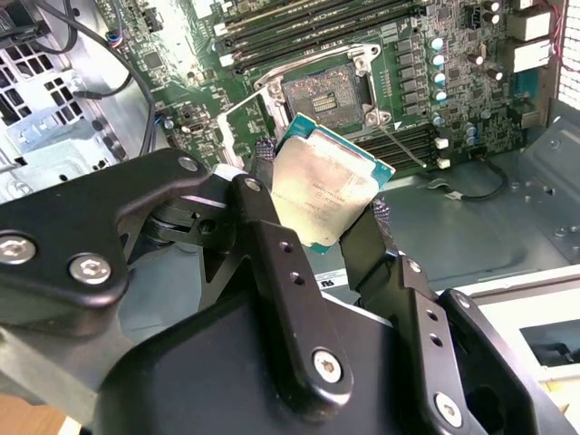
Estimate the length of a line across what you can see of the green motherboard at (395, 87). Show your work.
True size ≈ 30.7 cm
Opposite edges: (150, 87), (537, 87)
Size in the image = 537 - 150 = 387 px
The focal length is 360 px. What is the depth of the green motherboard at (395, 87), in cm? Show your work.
Depth = focal length * true size / size in the image = 360 * 30.7 / 387 = 28.6 cm
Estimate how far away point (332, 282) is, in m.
0.262
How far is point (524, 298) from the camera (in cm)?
21.5
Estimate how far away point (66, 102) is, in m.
0.299
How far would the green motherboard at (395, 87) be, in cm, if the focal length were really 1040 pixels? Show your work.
Depth = focal length * true size / size in the image = 1040 * 30.7 / 387 = 82.5 cm
